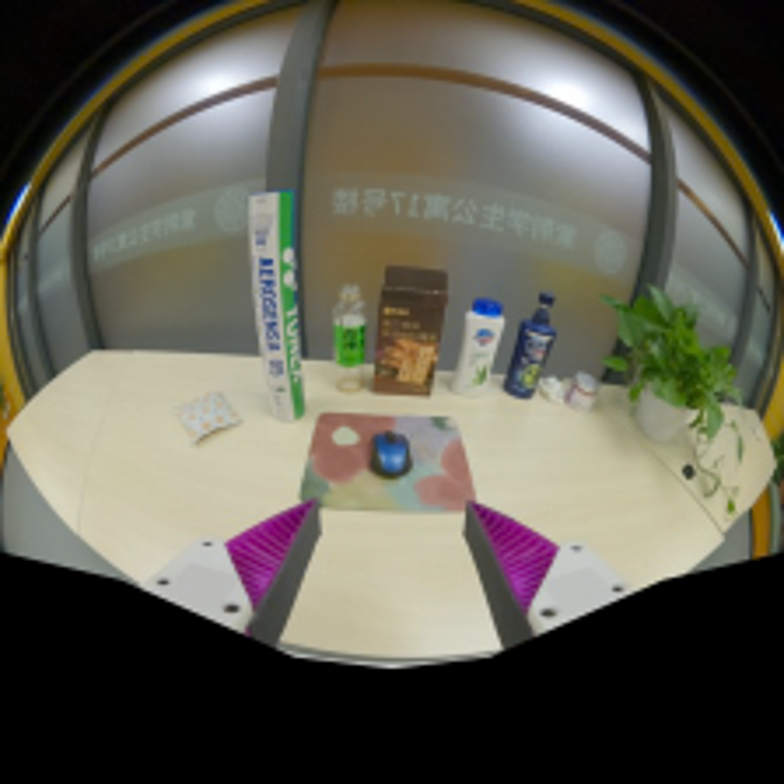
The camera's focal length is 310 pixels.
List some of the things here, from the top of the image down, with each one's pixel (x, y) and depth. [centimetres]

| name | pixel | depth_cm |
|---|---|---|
| long white green box | [271, 215] | 32.7 |
| brown box | [414, 302] | 51.1 |
| clear bottle with green label | [348, 316] | 53.1 |
| white bottle with blue cap | [484, 327] | 54.8 |
| dark blue pump bottle | [537, 334] | 55.6 |
| small white object | [551, 386] | 64.4 |
| small white object | [582, 390] | 59.3 |
| patterned tissue packet | [204, 414] | 48.6 |
| small white object | [348, 435] | 51.7 |
| blue computer mouse | [390, 453] | 44.1 |
| floral mouse pad | [337, 474] | 44.5 |
| small white object | [201, 579] | 6.9 |
| small white object | [575, 582] | 6.9 |

